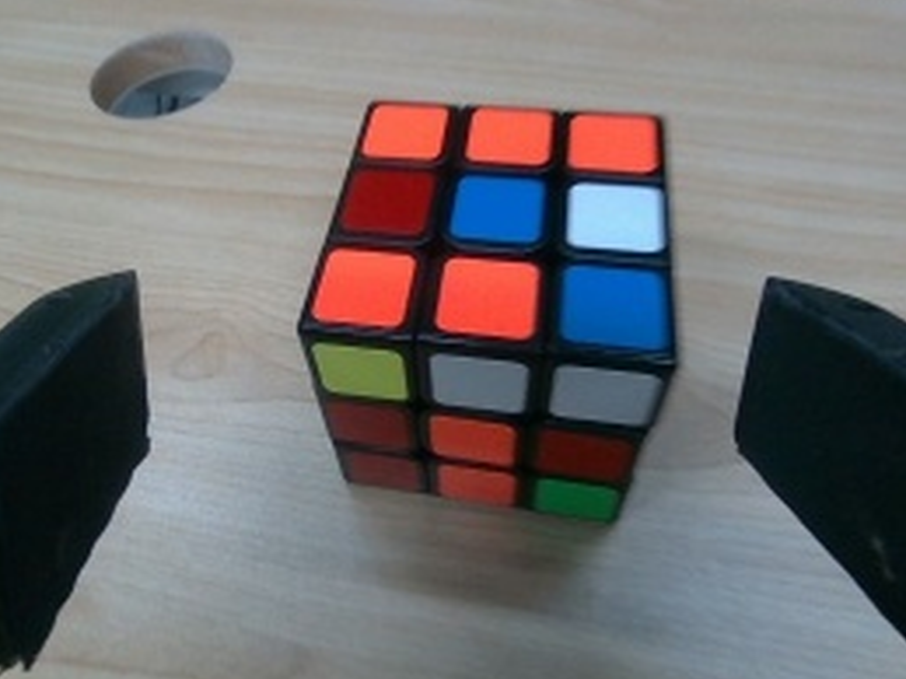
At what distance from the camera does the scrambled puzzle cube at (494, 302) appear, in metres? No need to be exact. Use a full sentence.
Looking through the camera, the scrambled puzzle cube at (494, 302) is about 0.11 m away.
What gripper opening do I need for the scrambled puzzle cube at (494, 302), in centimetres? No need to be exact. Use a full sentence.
The scrambled puzzle cube at (494, 302) measures 5 cm across.
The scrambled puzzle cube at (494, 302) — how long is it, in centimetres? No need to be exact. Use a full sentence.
Along its longest axis, the scrambled puzzle cube at (494, 302) measures 8 cm.
